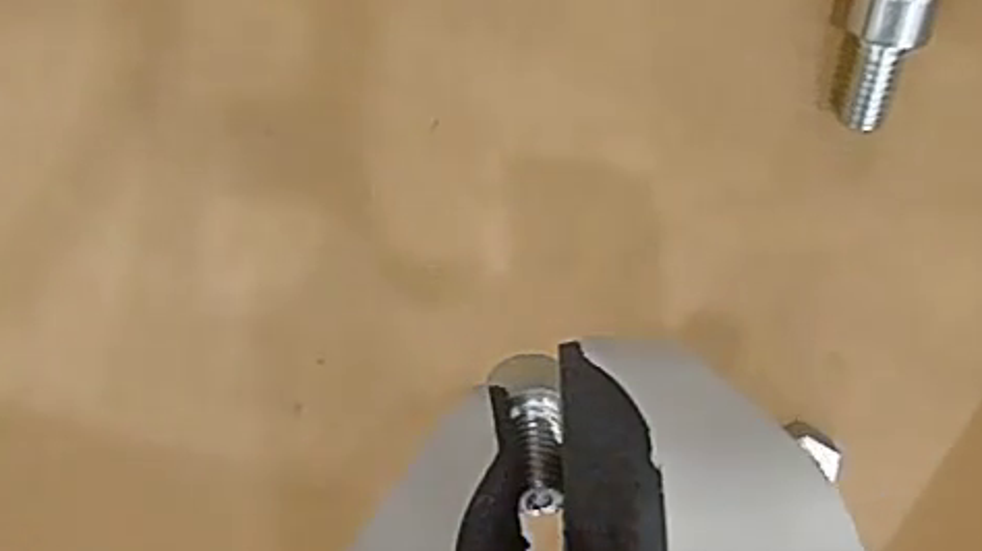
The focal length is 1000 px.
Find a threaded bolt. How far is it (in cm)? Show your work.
Pixel: (531, 382)
Edges: (521, 356), (534, 515)
Apparent size = √((534 − 521)² + (515 − 356)²) = 160 px
Real size ≈ 2.1 cm
Depth = focal length × real size ÷ apparent size = 1000 × 2.1 ÷ 160 = 13.1 cm
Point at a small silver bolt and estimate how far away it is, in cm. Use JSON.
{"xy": [889, 3], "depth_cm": 13.3}
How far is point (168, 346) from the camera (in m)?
0.16
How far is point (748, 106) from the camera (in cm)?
14.8
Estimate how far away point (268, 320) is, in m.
0.16
